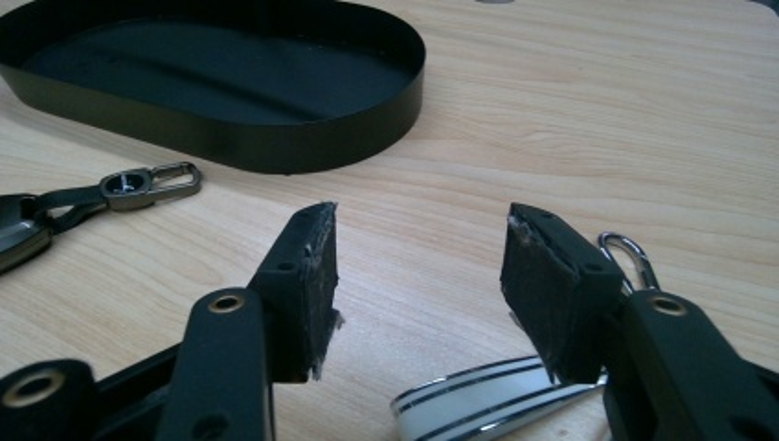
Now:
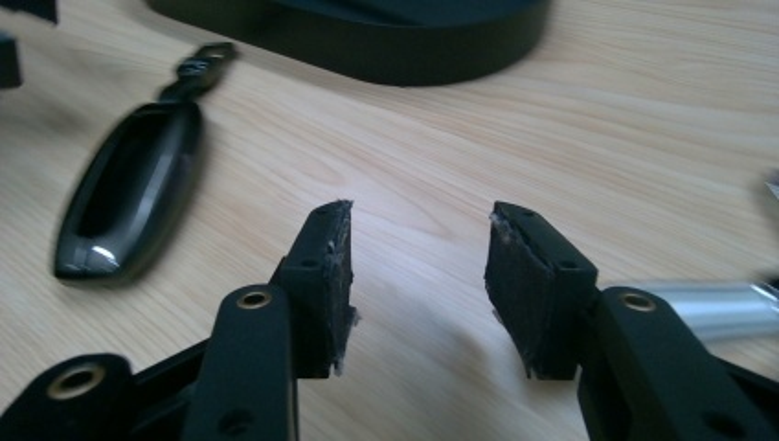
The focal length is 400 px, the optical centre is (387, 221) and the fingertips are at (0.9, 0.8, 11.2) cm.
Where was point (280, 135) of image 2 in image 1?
[160, 235]
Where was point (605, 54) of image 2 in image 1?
[470, 129]
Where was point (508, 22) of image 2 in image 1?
[392, 104]
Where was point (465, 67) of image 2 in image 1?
[348, 150]
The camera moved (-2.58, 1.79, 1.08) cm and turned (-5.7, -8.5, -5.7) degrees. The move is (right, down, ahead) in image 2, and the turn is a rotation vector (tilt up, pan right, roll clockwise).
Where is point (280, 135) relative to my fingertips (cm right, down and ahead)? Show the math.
Match in image 1: (160, 235)
Lens distortion: small
Without the rotation = (160, 235) rotated by (5.7, 8.5, 5.7) degrees = (234, 177)
Parallax in x = 234 - 280 = -46 px
Pixels from centre = 234 - 387 = -153 px
Depth = (focal length · move right - pixels from centre · move ahead) / parallax = (400 · (-2.58) - (-153) · 1.08) / (-46) = (-1032 - (-165.24)) / (-46) = -866.76 / (-46) = 18.8 cm
Right of the camera = (x - centre x) · depth / focal length = (280 - 387) · 18.8 / 400 = -5.0 cm
Down from the camera = (y - centre y) · depth / focal length = (135 - 221) · 18.8 / 400 = -4.0 cm
From the fingertips = (right, down, depth) - fingertips = (-5.0, -4.0, 18.8) - (0.9, 0.8, 11.2) = (-5.9, -4.8, 7.6) cm
Between the fingers? no
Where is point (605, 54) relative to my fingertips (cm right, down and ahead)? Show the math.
Match in image 1: (470, 129)
Lens distortion: small
Without the rotation = (470, 129) rotated by (5.7, 8.5, 5.7) degrees = (549, 93)
Parallax in x = 549 - 605 = -56 px
Pixels from centre = 549 - 387 = 162 px
Depth = (focal length · move right - pixels from centre · move ahead) / parallax = (400 · (-2.58) - 162 · 1.08) / (-56) = (-1032 - 174.96) / (-56) = -1206.96 / (-56) = 21.6 cm
Right of the camera ≈ 11.9 cm
Down from the camera ≈ -9.2 cm
From the fingertips = (right, down, depth) - fingertips = (11.9, -9.2, 21.6) - (0.9, 0.8, 11.2) = (11.0, -10.0, 10.4) cm
Between the fingers? no
